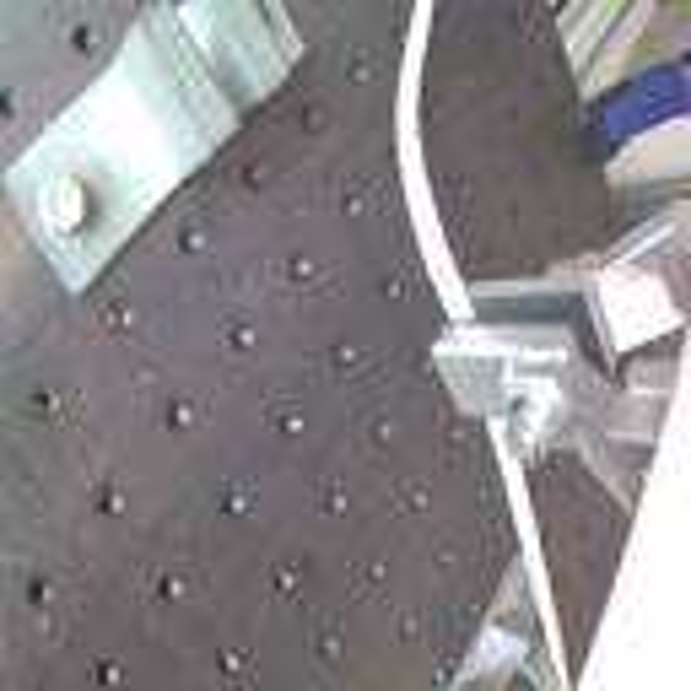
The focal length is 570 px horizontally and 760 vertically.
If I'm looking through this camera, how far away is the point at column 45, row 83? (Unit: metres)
0.123 m.

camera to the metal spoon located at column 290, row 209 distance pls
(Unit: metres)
I can't tell, because I don't see any metal spoon.

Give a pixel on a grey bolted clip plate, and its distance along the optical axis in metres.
column 137, row 121, 0.135 m

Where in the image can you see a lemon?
There isn't a lemon in this view.

